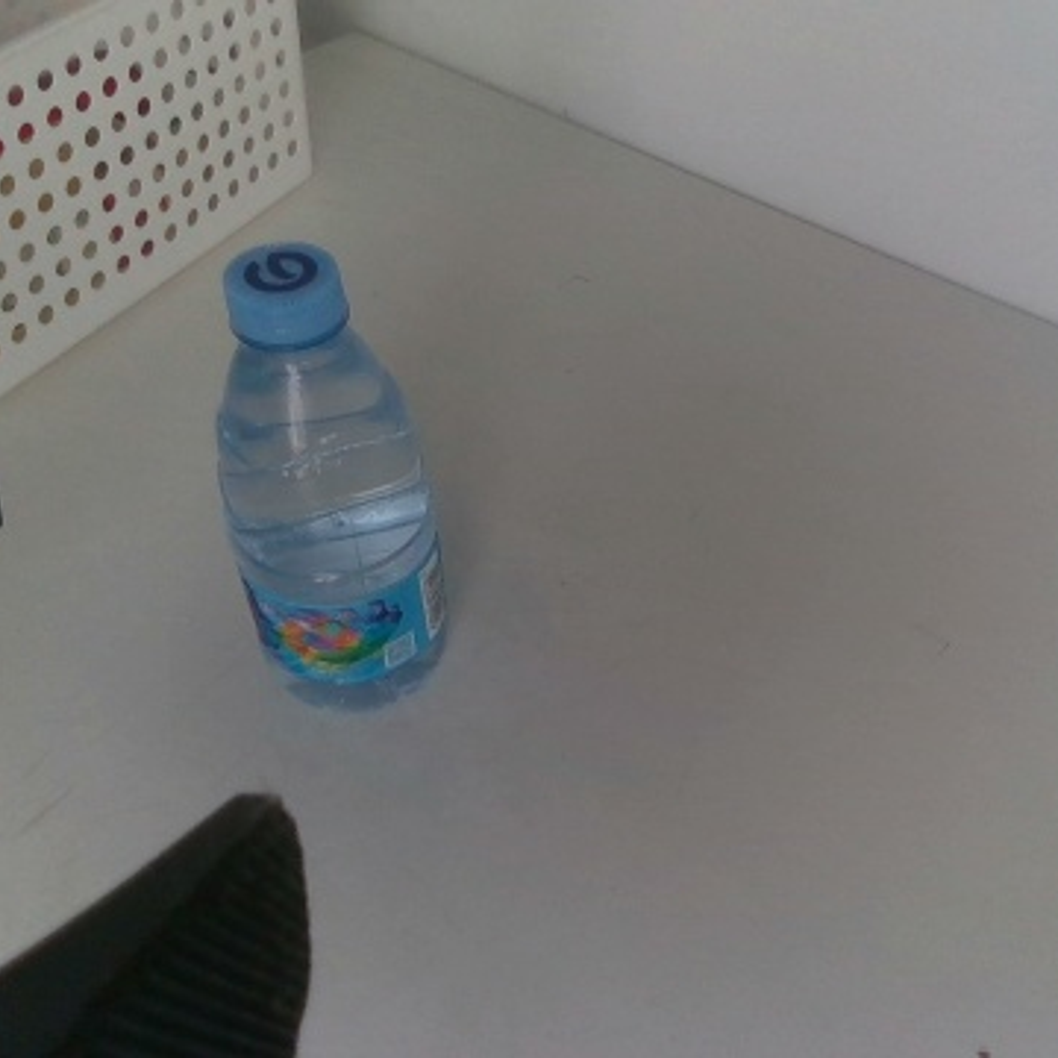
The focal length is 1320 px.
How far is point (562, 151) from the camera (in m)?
0.771
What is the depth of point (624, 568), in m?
0.518
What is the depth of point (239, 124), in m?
0.654
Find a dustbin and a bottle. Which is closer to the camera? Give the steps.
Dustbin: at (42, 148), depth ~ 54.4 cm
Bottle: at (327, 504), depth ~ 38.9 cm
Comparison: 38.9 < 54.4
Answer: bottle
